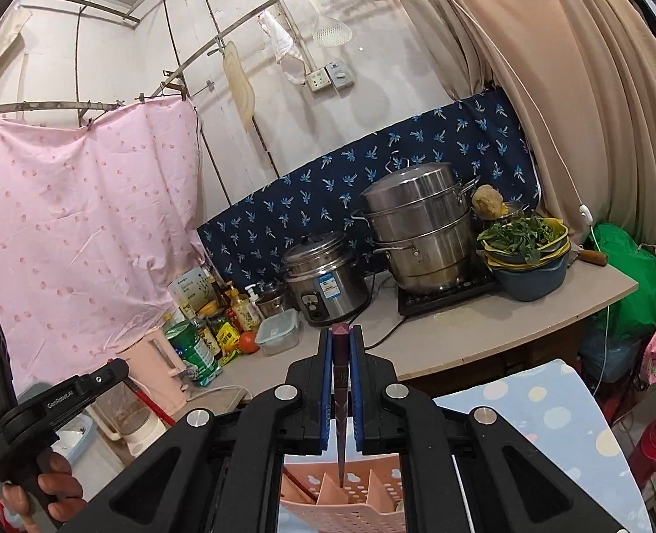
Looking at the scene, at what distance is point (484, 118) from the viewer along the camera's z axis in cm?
78.3

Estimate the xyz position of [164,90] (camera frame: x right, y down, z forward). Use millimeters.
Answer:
(-807, -853, 1015)

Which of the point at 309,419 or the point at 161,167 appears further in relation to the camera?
the point at 161,167

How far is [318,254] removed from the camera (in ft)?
2.824

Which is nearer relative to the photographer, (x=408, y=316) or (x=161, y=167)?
(x=408, y=316)

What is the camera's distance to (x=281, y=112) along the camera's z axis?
108.7 cm

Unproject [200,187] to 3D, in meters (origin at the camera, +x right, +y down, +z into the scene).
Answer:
(-0.635, -0.391, 1.272)

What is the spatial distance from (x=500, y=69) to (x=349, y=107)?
616 mm

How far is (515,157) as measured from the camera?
29.70 inches

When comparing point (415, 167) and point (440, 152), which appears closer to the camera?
point (415, 167)

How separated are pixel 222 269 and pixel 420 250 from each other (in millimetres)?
954

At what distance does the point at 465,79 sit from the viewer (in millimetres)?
799

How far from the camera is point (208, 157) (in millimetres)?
1226

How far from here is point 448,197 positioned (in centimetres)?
63.5

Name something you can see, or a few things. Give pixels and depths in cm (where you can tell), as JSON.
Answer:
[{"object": "dark maroon chopstick", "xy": [341, 399]}, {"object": "blue polka-dot tablecloth", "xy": [551, 413], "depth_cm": 30.0}]

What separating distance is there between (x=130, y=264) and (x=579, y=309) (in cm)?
136.6

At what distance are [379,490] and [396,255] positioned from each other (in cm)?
56.4

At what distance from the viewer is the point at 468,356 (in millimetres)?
504
